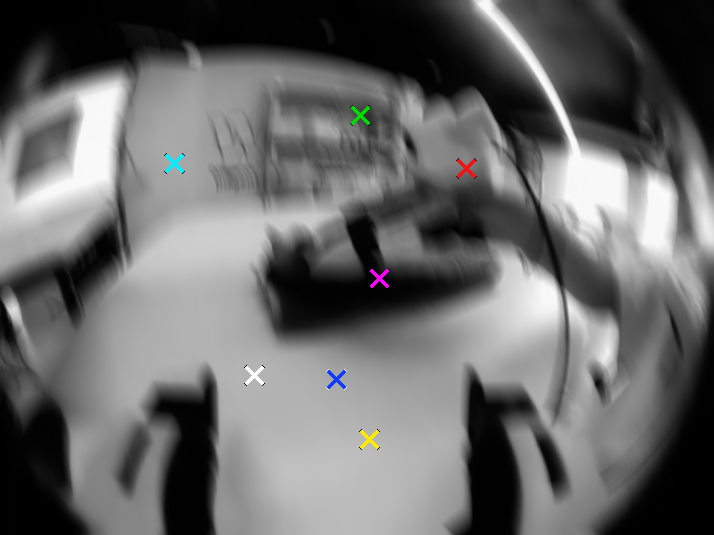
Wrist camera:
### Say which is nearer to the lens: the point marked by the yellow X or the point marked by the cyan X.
The point marked by the yellow X

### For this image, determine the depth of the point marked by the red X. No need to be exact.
157 millimeters

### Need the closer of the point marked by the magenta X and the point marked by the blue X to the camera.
The point marked by the blue X

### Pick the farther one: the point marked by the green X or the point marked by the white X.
The point marked by the green X

